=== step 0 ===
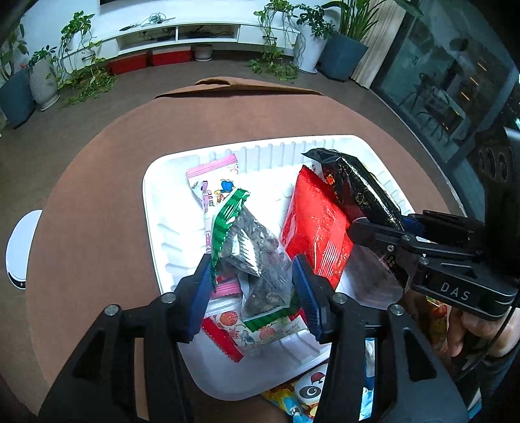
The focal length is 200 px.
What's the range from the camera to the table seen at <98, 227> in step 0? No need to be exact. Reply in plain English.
The distance from the camera to the table seen at <98, 227> in step 0 is 6 inches.
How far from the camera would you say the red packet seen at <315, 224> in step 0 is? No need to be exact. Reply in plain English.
Seen from the camera, the red packet seen at <315, 224> in step 0 lies at a depth of 6 inches.
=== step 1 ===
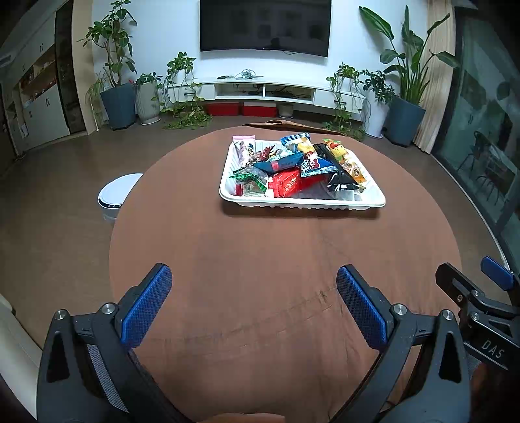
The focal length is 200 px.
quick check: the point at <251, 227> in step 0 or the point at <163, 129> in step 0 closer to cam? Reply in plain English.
For the point at <251, 227> in step 0 versus the point at <163, 129> in step 0, closer to the camera is the point at <251, 227> in step 0.
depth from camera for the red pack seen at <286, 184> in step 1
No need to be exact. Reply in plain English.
In camera coordinates, the red pack seen at <286, 184> in step 1 has a depth of 15 inches.
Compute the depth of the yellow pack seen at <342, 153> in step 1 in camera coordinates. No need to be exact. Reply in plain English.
The distance between the lens and the yellow pack seen at <342, 153> in step 1 is 16 inches.
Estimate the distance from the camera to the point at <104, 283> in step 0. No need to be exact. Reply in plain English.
The point at <104, 283> in step 0 has a depth from the camera of 6 inches.
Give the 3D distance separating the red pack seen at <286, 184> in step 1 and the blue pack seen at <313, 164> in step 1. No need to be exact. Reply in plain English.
distance from the red pack seen at <286, 184> in step 1 to the blue pack seen at <313, 164> in step 1 is roughly 3 inches
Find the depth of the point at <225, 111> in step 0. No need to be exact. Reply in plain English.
The camera is separated from the point at <225, 111> in step 0 by 11 inches.
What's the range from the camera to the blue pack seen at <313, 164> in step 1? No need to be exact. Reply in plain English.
Measured from the camera, the blue pack seen at <313, 164> in step 1 is 15 inches away.
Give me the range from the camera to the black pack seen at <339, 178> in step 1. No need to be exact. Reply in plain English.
Judging by eye, the black pack seen at <339, 178> in step 1 is 14 inches from the camera.
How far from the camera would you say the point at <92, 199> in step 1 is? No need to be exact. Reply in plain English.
Relative to the camera, the point at <92, 199> in step 1 sits at a depth of 44 inches.
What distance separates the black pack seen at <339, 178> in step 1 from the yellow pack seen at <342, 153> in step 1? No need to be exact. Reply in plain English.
The 3D distance between the black pack seen at <339, 178> in step 1 and the yellow pack seen at <342, 153> in step 1 comes to 3 inches.
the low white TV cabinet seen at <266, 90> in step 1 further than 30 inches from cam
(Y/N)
Y
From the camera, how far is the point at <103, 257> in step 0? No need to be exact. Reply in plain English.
The point at <103, 257> in step 0 sits 6 inches from the camera.
